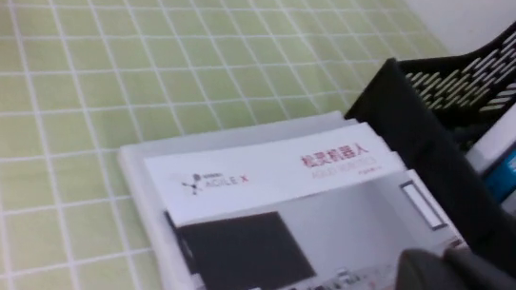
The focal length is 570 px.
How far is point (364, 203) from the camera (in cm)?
42.4
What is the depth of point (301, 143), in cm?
43.8
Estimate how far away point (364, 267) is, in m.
0.39
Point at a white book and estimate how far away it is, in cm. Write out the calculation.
Pixel: (495, 143)
Edges: (488, 130), (507, 149)
Span in the image = √((507 − 488)² + (149 − 130)²) = 27 px
Real span ≈ 2.0 cm
Depth = focal length × real span ÷ span in the image = 570 × 2.0 ÷ 27 = 42.2 cm
